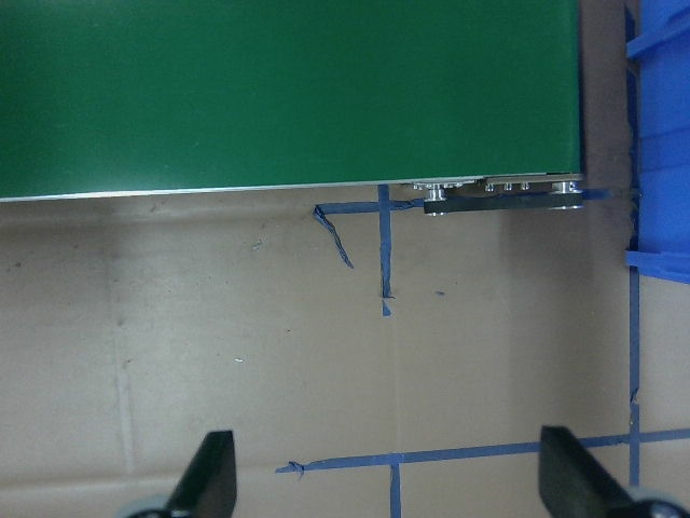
Operator: what is distance of the surface at (167,180) to the camera
Measure in cm. Just the number.
Robot: 37.9
Operator: Please report the distance between the lens and the surface at (640,205). Measure in cm. Just the number.
Robot: 46.9
Operator: Camera-to-surface at (252,366) range, in cm? Just the number.
Robot: 46.7
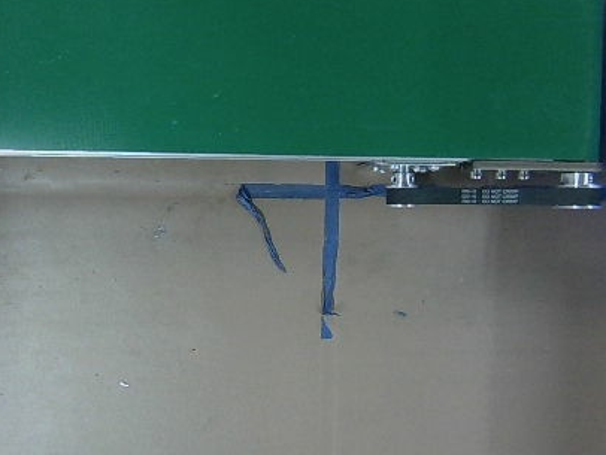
Operator: what is distance of the surface at (90,273) to the camera
Measure in cm. Just the number.
Robot: 46.6
Operator: Please report the distance between the lens and the surface at (32,9). Measure in cm. Just the number.
Robot: 39.3
Operator: Camera-to-surface at (282,410) range, in cm? Just the number.
Robot: 48.0
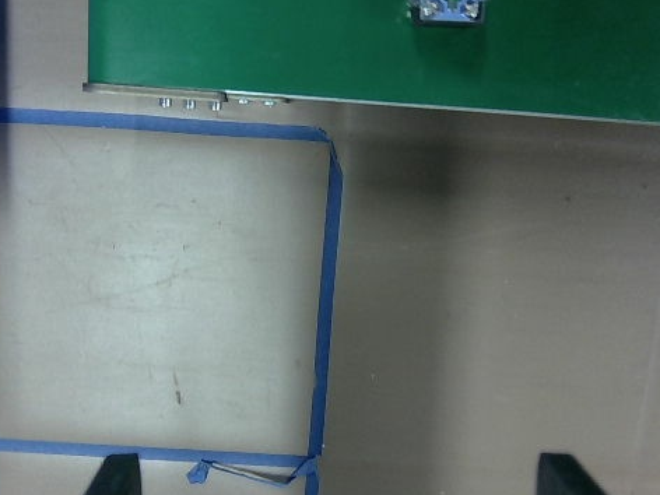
Operator: what is distance of the surface at (74,30) to the camera
Measure in cm. Just the number.
Robot: 41.3
Operator: Please report the distance between the lens and the surface at (269,393). Measure in cm. Just the number.
Robot: 47.1
Operator: Camera-to-surface at (608,343) range, in cm? Just the number.
Robot: 47.9
